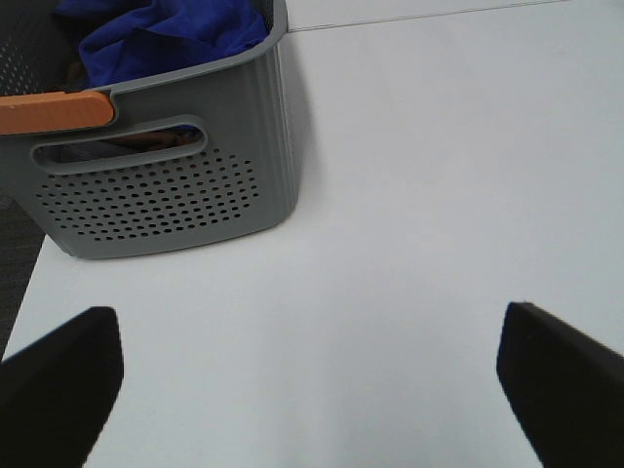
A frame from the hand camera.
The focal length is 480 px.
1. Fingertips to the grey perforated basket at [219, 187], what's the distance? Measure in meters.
About 0.289 meters.
